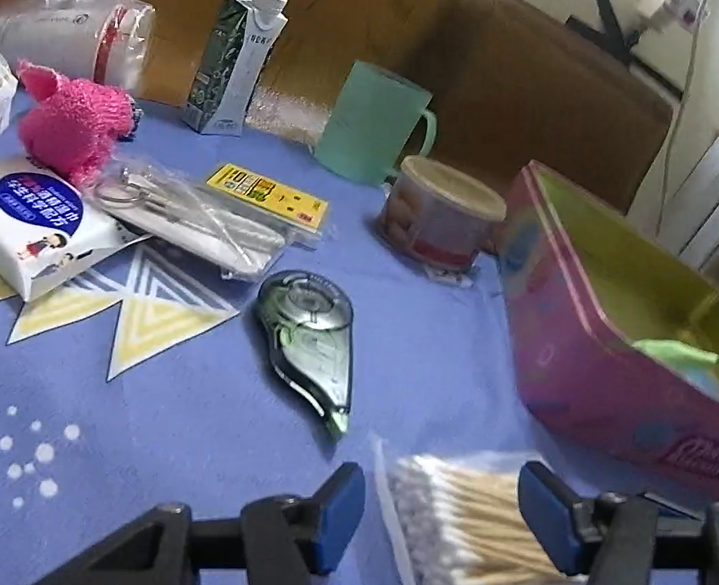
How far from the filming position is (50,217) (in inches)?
8.33

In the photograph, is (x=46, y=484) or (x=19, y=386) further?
(x=19, y=386)

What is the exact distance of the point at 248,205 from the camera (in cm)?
29.9

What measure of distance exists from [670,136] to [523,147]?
261 mm

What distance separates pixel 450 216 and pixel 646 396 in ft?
0.56

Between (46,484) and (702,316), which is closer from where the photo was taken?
(46,484)

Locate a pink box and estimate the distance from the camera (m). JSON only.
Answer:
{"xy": [583, 356], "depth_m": 0.241}

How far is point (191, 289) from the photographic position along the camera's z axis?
0.774 ft

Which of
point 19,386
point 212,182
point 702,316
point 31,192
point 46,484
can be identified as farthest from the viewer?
point 702,316

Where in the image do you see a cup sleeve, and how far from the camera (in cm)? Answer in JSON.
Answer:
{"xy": [70, 41], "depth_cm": 33.5}

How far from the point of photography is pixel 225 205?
0.28 metres

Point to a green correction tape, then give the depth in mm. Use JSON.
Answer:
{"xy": [313, 343], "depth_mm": 226}

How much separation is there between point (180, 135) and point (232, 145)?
0.151 feet

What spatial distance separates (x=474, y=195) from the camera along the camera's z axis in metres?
0.36

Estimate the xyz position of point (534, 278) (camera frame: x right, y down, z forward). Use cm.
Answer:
(11.3, -1.0, 32.4)

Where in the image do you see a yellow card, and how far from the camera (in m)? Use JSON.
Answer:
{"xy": [268, 201], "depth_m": 0.314}

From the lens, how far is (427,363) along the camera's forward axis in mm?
262

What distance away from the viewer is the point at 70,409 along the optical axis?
0.16 metres

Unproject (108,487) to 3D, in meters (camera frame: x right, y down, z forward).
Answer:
(-0.082, 0.058, 0.143)

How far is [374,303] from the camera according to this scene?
28.9cm

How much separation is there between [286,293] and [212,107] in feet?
0.76

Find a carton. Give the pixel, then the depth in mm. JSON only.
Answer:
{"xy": [237, 66], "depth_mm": 384}

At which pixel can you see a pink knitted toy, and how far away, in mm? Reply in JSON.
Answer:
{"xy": [74, 121], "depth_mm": 228}
